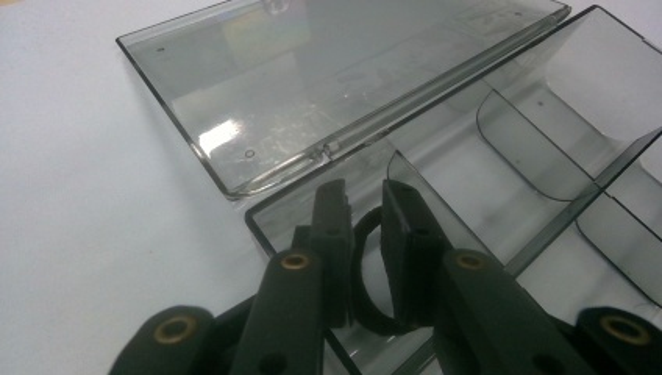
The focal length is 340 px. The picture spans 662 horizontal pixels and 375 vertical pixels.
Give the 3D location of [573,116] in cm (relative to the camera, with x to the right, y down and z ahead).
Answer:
(13.0, -3.8, 18.0)

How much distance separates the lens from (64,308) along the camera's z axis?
114mm

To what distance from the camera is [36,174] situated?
133 millimetres

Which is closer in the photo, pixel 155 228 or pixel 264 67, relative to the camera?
pixel 155 228

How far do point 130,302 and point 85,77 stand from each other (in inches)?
4.25

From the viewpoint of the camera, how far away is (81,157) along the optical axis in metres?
0.14

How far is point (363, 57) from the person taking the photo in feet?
0.58

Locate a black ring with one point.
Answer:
(367, 271)

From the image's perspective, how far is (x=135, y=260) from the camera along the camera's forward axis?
12.3 centimetres

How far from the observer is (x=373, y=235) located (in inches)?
5.08

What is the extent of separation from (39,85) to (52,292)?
9.6 cm

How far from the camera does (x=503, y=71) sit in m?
0.14

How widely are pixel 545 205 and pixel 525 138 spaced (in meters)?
0.03

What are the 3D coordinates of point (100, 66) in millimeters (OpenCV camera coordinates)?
(-109, -58, 159)

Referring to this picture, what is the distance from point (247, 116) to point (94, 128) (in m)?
0.07

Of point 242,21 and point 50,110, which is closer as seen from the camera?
point 50,110

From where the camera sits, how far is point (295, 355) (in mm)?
46
